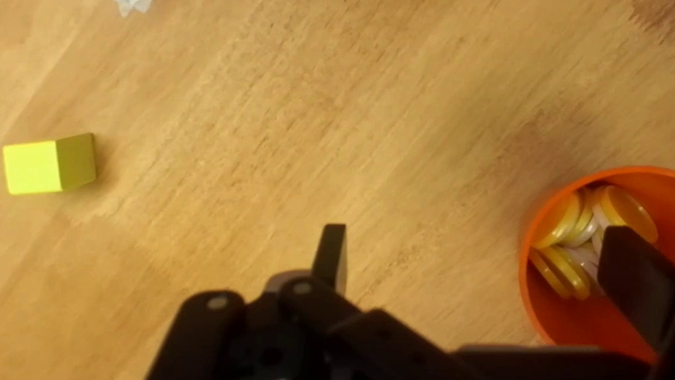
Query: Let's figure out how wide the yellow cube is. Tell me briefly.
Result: 1.1 in, roughly.
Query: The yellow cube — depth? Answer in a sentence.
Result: I'd estimate 10.4 in.
